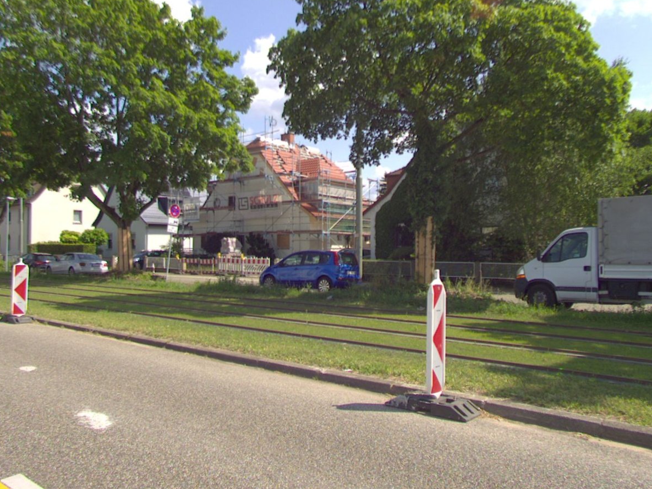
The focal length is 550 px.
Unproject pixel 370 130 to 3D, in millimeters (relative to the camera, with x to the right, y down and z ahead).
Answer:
(1660, -4286, 21197)

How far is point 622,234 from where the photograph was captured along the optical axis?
43.9 feet

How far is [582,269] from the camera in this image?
13935 mm

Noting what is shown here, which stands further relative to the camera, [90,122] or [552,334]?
[90,122]

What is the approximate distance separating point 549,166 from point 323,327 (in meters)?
13.5

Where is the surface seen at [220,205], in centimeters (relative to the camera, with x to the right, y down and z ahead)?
(-831, -294, 4283)

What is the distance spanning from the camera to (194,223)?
4330cm

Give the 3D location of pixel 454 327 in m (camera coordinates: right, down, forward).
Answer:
(2.55, 1.60, 11.17)

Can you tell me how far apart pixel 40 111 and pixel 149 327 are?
17.1 m

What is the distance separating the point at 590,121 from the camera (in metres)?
13.8

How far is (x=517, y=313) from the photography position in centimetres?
1307

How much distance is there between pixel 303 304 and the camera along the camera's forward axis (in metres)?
15.6

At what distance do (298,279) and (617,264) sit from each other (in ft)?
32.7

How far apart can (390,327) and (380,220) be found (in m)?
22.8

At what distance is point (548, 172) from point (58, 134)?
2270 centimetres

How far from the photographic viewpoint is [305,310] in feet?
47.3

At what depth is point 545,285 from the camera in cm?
1447

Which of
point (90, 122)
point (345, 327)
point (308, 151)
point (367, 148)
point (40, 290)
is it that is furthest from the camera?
point (308, 151)

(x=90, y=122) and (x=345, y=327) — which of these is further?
(x=90, y=122)

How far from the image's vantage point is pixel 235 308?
14502 millimetres

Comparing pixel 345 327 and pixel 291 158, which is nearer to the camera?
pixel 345 327

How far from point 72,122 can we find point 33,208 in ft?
130

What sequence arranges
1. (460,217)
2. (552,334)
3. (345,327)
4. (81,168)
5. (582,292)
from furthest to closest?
1. (81,168)
2. (460,217)
3. (582,292)
4. (345,327)
5. (552,334)
